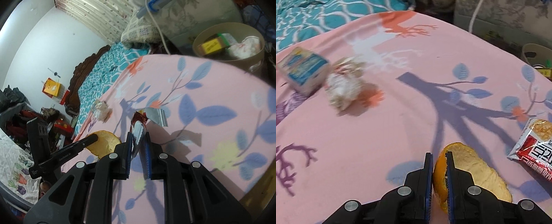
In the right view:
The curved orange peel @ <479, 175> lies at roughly five inches from the camera.
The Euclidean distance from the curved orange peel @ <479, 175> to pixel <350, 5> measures twenty-four inches.
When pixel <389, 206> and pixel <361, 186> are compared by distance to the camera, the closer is pixel <389, 206>.
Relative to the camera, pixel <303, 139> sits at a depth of seven inches.
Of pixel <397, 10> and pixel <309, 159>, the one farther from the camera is pixel <397, 10>.
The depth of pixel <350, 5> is eighteen inches.
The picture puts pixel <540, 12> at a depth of twelve inches.
